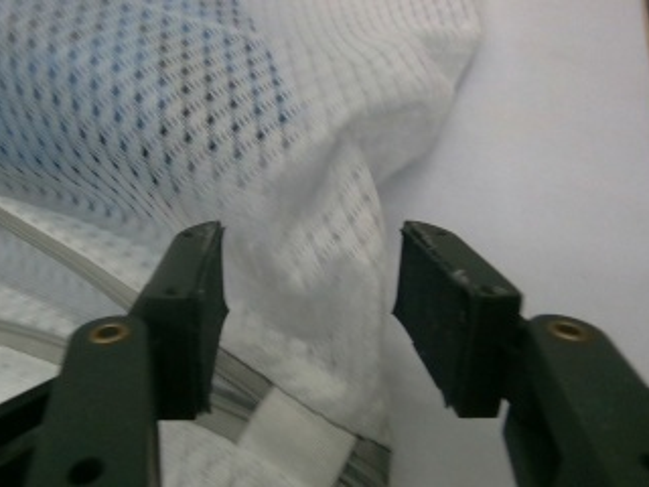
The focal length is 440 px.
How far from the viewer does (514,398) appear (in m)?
0.073

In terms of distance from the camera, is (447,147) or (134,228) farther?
(447,147)

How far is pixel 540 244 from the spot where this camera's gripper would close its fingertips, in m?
0.080

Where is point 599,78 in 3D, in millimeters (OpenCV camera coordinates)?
(120, -72, 202)

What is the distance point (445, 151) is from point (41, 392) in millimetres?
157

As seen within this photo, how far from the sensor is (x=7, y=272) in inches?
4.91

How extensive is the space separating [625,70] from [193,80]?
192mm

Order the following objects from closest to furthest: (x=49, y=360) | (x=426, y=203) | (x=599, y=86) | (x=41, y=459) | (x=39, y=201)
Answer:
(x=41, y=459)
(x=49, y=360)
(x=39, y=201)
(x=426, y=203)
(x=599, y=86)

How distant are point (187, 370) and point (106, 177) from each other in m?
0.069

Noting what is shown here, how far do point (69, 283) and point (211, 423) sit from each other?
0.181 ft

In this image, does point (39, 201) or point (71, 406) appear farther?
point (39, 201)

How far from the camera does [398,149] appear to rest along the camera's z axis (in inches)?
6.56

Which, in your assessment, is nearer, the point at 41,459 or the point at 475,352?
the point at 41,459

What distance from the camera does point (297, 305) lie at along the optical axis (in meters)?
0.100

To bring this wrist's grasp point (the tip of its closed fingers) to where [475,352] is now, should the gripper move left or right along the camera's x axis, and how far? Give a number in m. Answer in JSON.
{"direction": "right", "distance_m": 0.025}

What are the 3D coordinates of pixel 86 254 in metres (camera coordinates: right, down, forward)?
(-0.066, 0.003, 0.117)

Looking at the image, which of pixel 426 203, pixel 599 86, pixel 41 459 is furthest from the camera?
pixel 599 86

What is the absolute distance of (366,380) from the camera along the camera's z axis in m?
0.102

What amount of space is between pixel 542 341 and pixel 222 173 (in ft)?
0.256

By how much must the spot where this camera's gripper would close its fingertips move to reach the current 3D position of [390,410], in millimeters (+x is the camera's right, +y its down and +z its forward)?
(18, 38, 5)

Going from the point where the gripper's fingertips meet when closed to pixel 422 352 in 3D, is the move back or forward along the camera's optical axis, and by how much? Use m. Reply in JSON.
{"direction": "back", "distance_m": 0.024}

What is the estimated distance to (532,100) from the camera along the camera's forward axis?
19.5 centimetres

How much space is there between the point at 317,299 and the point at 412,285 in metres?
0.021

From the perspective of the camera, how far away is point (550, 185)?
0.164 m

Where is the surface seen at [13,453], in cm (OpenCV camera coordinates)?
(-4.2, 2.9, 5.6)

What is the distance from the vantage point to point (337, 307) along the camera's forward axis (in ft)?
0.325

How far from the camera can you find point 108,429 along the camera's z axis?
0.161ft
